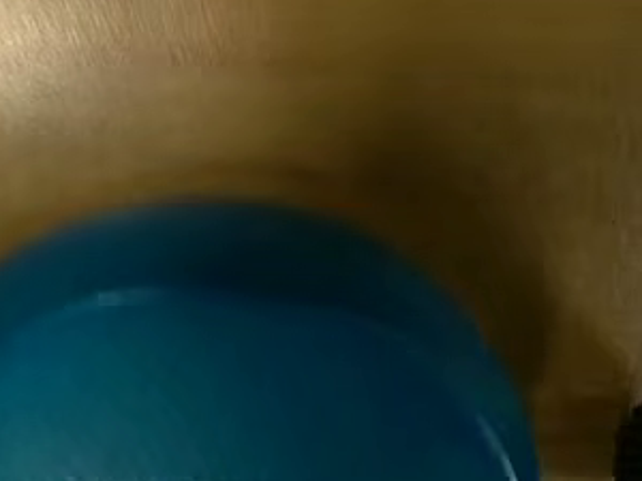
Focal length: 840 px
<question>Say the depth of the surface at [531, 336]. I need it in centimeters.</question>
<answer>9.6 cm</answer>
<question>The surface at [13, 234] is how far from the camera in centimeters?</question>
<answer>8.4 cm</answer>
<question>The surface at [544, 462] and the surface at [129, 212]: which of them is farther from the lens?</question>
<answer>the surface at [544, 462]</answer>
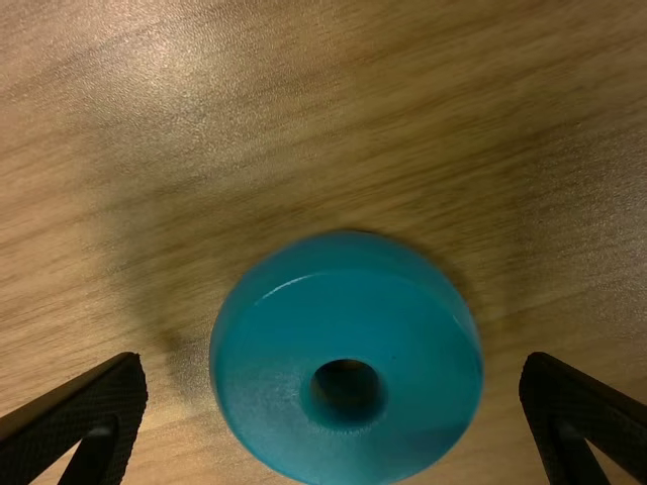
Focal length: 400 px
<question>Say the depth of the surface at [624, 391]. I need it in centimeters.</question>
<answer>10.6 cm</answer>
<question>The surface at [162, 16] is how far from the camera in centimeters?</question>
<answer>7.8 cm</answer>
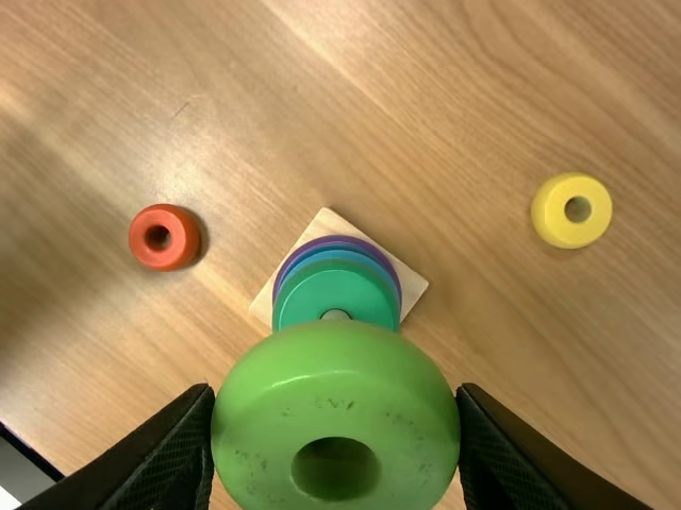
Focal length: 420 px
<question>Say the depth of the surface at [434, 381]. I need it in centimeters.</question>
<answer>8.6 cm</answer>
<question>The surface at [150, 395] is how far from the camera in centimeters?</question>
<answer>28.8 cm</answer>
